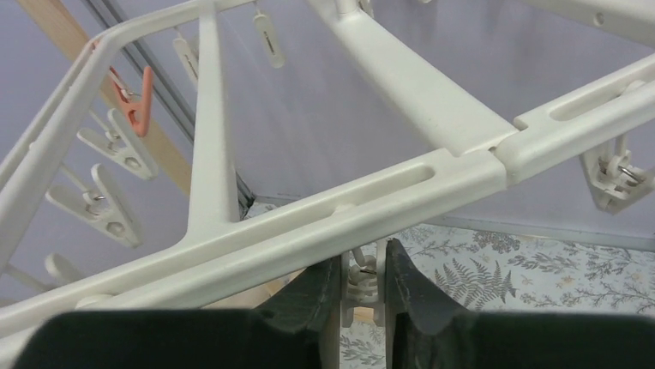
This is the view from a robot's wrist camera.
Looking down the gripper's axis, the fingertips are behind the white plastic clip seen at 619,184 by 1.3 centimetres.
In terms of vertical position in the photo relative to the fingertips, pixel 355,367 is further down.
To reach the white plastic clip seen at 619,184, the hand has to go right.
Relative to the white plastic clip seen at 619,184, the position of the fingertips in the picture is lower.
